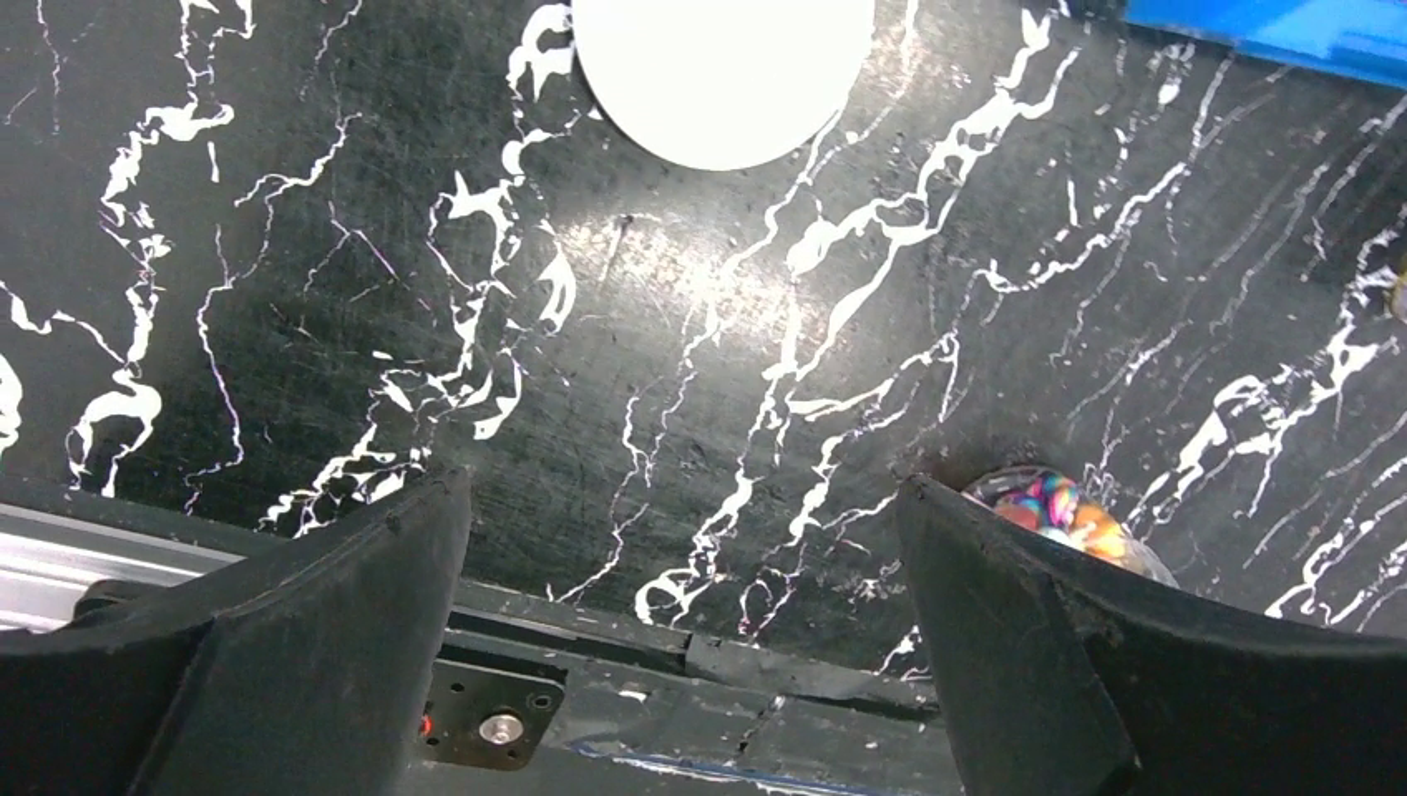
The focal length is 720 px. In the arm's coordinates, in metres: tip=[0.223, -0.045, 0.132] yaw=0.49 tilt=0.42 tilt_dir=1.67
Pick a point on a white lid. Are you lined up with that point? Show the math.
White lid: pixel (724, 75)
Where the gripper would land: (627, 300)
Offset right in the picture ~ 0.031 m
Offset up in the picture ~ 0.072 m
Picture right, in the arm's axes = (cos(yaw), sin(yaw)) = (cos(0.49), sin(0.49)) = (0.882, 0.471)
Picture up, in the arm's axes = (-sin(yaw), cos(yaw)) = (-0.471, 0.882)
Move = offset right * picture right + offset up * picture up = 0.031 * (0.882, 0.471) + 0.072 * (-0.471, 0.882) = (-0.007, 0.078) m
New position = tip + move = (0.223, -0.045) + (-0.007, 0.078) = (0.216, 0.033) m
Length of the move = sqrt((-0.007)**2 + 0.078**2) = 0.078 m
Lined up (within 0.02 m)? 0.078 >= 0.02, so no
